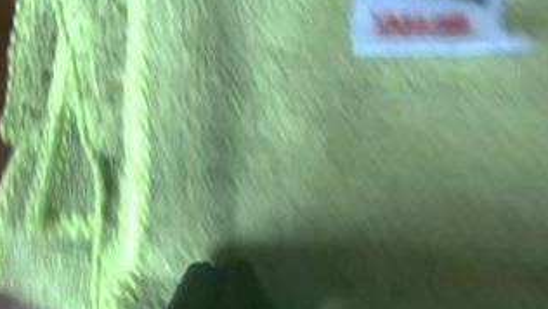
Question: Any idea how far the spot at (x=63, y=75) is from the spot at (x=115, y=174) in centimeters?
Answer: 2.8 centimeters

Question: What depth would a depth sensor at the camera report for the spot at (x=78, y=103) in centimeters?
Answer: 12.7 centimeters

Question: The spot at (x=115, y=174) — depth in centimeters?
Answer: 12.5 centimeters

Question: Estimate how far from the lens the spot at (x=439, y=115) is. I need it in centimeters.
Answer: 12.0 centimeters

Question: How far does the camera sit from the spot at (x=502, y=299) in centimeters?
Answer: 11.9 centimeters

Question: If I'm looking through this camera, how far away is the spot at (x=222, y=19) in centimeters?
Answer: 12.1 centimeters

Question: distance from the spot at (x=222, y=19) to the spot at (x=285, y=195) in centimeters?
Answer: 4.0 centimeters

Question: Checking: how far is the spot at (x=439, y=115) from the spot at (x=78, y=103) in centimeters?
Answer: 8.0 centimeters

